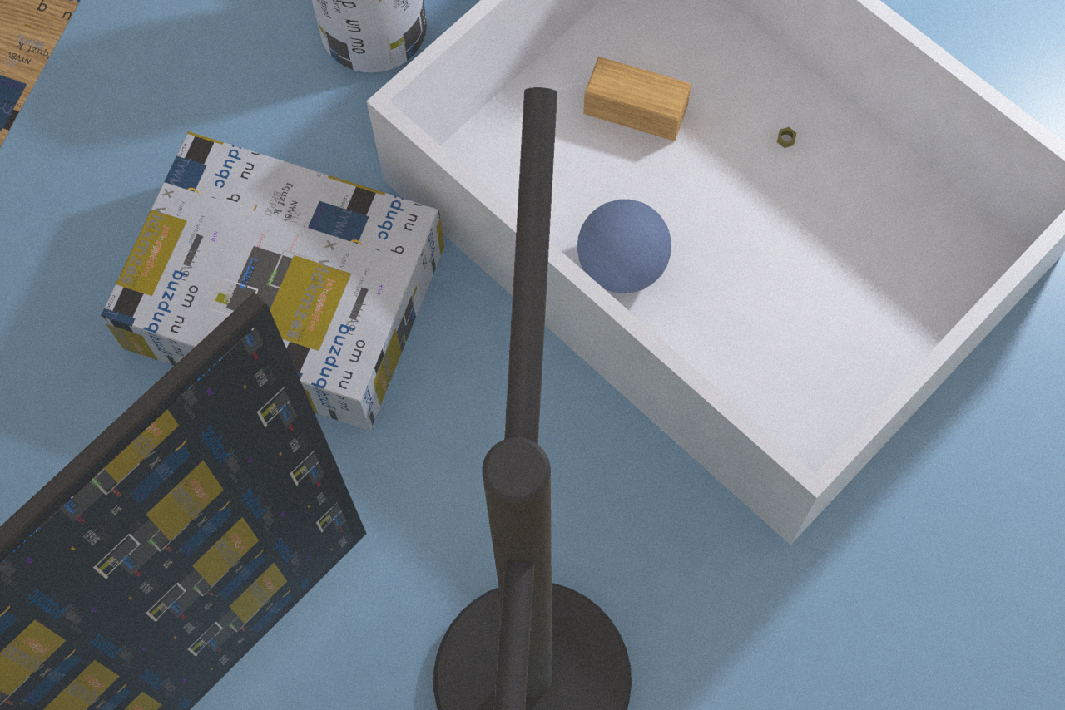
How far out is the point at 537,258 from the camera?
0.660m

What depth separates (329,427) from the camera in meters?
1.152

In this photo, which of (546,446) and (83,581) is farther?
(546,446)

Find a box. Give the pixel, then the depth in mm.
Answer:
[288,252], 1129 mm

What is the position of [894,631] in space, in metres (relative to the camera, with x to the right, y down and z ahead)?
(0.243, 0.185, 1.096)

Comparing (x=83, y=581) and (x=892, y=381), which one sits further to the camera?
(x=892, y=381)

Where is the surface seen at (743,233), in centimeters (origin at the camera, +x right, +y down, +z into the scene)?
(15.4, -8.9, 119.7)

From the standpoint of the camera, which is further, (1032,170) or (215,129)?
(215,129)

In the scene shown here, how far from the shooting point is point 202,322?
1.111 meters

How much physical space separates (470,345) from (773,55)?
1.074 ft

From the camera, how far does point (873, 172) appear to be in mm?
1213

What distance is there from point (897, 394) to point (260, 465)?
432mm

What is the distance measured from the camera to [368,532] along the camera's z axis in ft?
3.691

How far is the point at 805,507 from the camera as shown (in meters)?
1.035

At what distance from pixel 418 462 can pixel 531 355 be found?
0.497 metres

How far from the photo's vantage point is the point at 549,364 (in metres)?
1.166

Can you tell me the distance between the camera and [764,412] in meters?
1.148

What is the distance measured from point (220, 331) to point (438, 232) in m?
0.507

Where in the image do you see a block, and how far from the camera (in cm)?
(636,98), 119.8 cm
